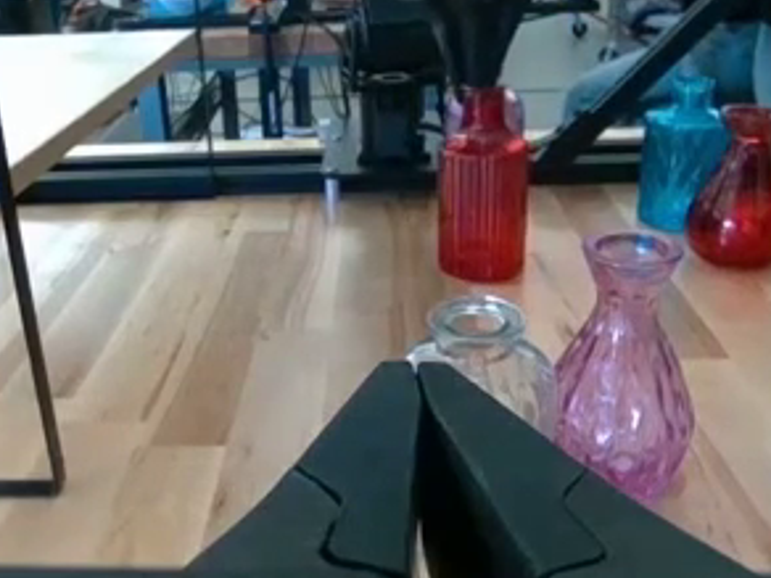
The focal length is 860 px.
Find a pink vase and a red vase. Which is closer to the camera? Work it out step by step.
Pink vase: at (624, 405), depth ≈ 34.0 cm
Red vase: at (743, 207), depth ≈ 56.3 cm
Compare the depths: 34.0 < 56.3
Answer: pink vase
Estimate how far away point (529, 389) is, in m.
0.30
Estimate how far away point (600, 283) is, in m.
0.34
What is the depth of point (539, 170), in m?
0.76
